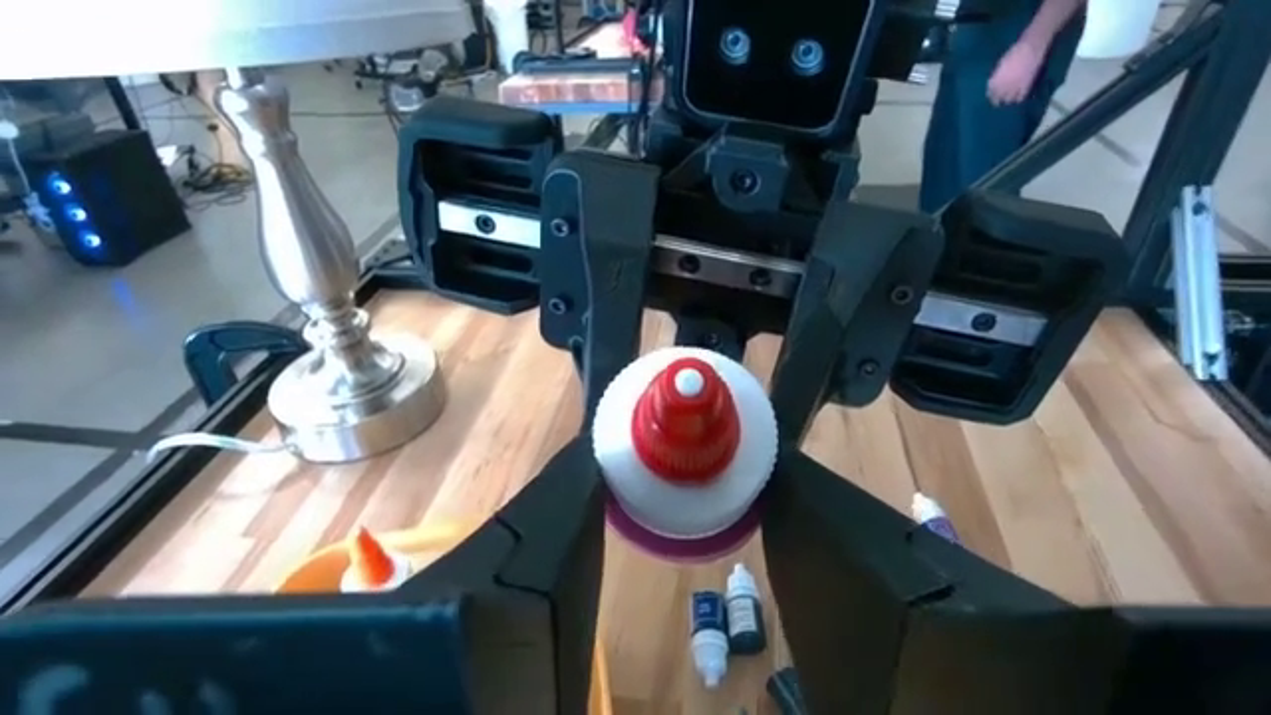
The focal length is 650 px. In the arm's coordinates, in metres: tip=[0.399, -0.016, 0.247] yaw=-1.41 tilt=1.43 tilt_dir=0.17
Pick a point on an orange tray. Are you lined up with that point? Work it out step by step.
Orange tray: pixel (310, 572)
Going straight down, the gripper lands at: (698, 474)
Offset right in the image: about -0.168 m
Offset up in the image: about 0.121 m, after correcting for the viewing angle (in raw pixels, the point is below the landing spot)
Image right, in the arm's axes = (cos(yaw), sin(yaw)) = (cos(-1.41), sin(-1.41)) = (0.160, -0.987)
Image up, in the arm's axes = (-sin(yaw), cos(yaw)) = (0.987, 0.160)
Move = offset right * image right + offset up * image up = -0.168 * (0.160, -0.987) + 0.121 * (0.987, 0.160) = (0.093, 0.185) m
Goal = tip + move = (0.399, -0.016) + (0.093, 0.185) = (0.492, 0.169) m
Length of the move = sqrt(0.093^2 + 0.185^2) = 0.207 m
Lined up (within 0.02 m)? 0.207 >= 0.02, so no
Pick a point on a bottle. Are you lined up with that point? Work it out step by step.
Bottle: pixel (747, 634)
Going straight down, the gripper lands at: (698, 474)
Offset right in the image: about 0.032 m
Offset up in the image: about 0.130 m, after correcting for the viewing angle (in raw pixels, the point is below the landing spot)
Image right, in the arm's axes = (cos(yaw), sin(yaw)) = (cos(-1.41), sin(-1.41)) = (0.160, -0.987)
Image up, in the arm's axes = (-sin(yaw), cos(yaw)) = (0.987, 0.160)
Move = offset right * image right + offset up * image up = 0.032 * (0.160, -0.987) + 0.130 * (0.987, 0.160) = (0.133, -0.011) m
Goal = tip + move = (0.399, -0.016) + (0.133, -0.011) = (0.532, -0.027) m
Length of the move = sqrt(0.133^2 + (-0.011)^2) = 0.133 m
Lined up (within 0.02 m)? 0.133 >= 0.02, so no
